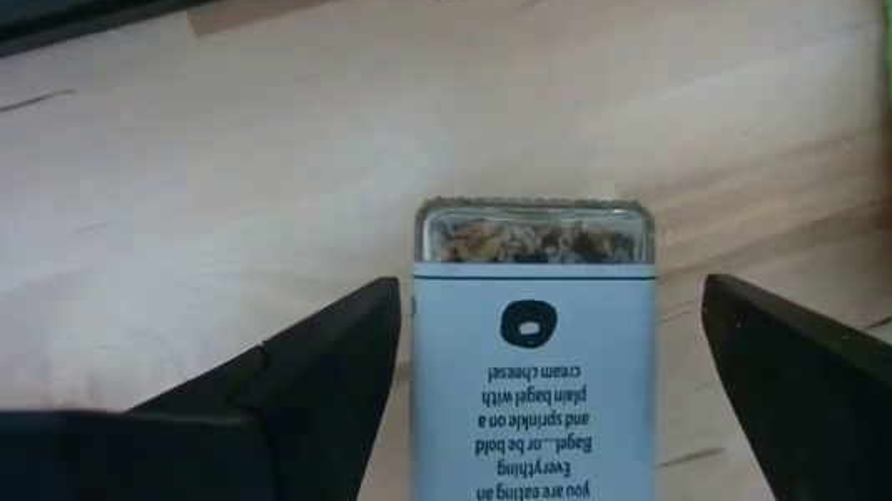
Please report the distance between the fingertips and the small seasoning jar @ <533, 351>.
A: 3.0 centimetres
B: 1.2 centimetres
C: 1.9 centimetres
A

